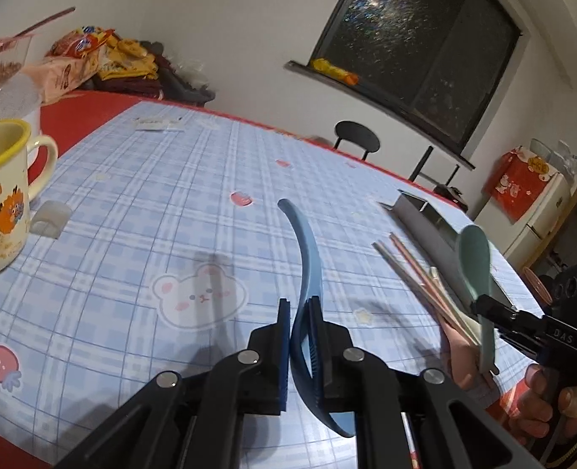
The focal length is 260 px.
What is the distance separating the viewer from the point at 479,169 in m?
1.649

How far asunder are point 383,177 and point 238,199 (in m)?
0.459

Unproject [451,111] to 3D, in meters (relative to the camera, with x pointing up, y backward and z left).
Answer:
(0.914, -1.463, -1.172)

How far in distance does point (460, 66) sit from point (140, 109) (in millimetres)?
1923

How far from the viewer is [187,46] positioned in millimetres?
914

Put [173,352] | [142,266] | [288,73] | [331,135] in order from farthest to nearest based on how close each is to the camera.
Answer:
[331,135], [288,73], [142,266], [173,352]

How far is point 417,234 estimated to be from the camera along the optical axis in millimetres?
392

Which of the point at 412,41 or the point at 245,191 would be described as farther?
the point at 412,41

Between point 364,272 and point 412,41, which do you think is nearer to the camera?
point 364,272

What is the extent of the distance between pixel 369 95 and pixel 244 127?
104.2cm

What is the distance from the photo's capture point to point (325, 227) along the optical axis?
1.006 ft

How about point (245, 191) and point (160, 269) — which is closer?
point (160, 269)

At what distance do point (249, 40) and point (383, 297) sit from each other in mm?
1250

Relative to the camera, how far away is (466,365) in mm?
186

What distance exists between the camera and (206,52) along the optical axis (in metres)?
0.958

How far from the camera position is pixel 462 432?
0.141 feet

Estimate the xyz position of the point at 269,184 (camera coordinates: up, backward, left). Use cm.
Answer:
(6.5, -33.8, 2.5)

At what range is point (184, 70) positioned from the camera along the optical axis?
0.801 m

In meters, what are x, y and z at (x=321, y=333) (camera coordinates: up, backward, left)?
(-0.037, -0.091, -0.012)

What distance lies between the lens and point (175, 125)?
0.388 m

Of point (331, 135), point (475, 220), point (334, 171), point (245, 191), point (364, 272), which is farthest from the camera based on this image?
point (475, 220)

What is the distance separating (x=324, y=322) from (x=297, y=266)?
0.135m

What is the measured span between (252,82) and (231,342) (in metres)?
1.262
